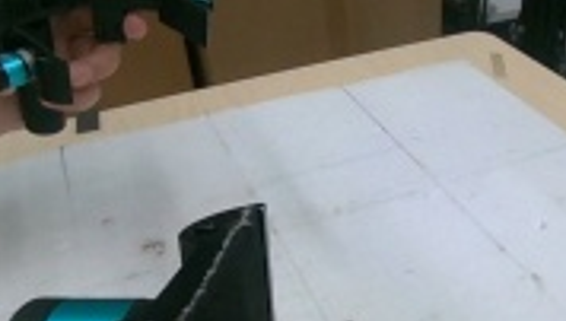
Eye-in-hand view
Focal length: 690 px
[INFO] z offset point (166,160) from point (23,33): 219 mm.
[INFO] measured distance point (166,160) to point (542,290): 323 mm.
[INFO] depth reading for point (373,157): 551 mm.
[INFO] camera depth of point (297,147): 579 mm.
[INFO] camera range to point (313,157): 562 mm.
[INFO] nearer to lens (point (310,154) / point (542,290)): Point (542,290).
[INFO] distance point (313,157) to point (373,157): 49 mm.
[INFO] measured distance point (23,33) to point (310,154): 255 mm.
